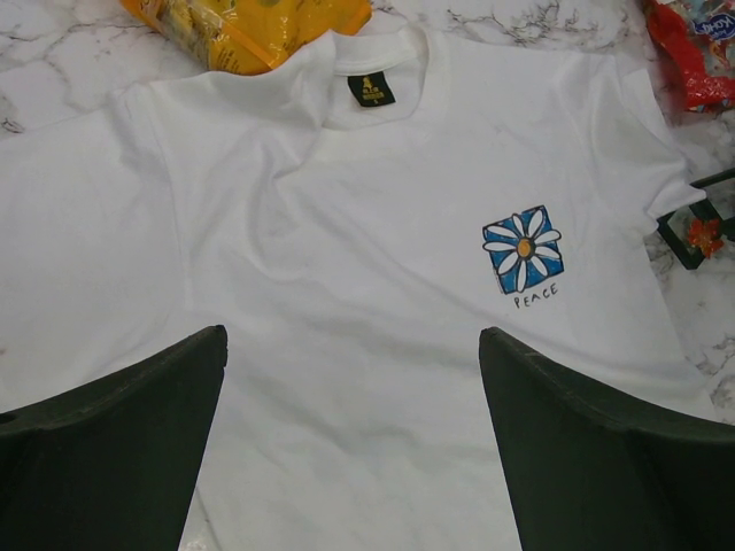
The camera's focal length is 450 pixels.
(1) What's the camera depth reading for the spot at [351, 123]? Round it. Tell me briefly.
Solution: I'd say 39 centimetres.
(2) What's the camera depth reading for the spot at [617, 273]? Round it. Tell me briefly.
Solution: I'd say 46 centimetres.
(3) What's the camera depth reading for the spot at [473, 37]? Round it. Tell me briefly.
Solution: I'd say 46 centimetres.
(4) What's the camera depth reading for the spot at [187, 405]? Round it. Tell me briefly.
Solution: I'd say 12 centimetres.
(5) What's the camera depth reading for the spot at [579, 54]? Round it. Tell me briefly.
Solution: I'd say 48 centimetres.
(6) What's the camera depth reading for the spot at [487, 116]? Round it. Tell me briefly.
Solution: I'd say 44 centimetres.
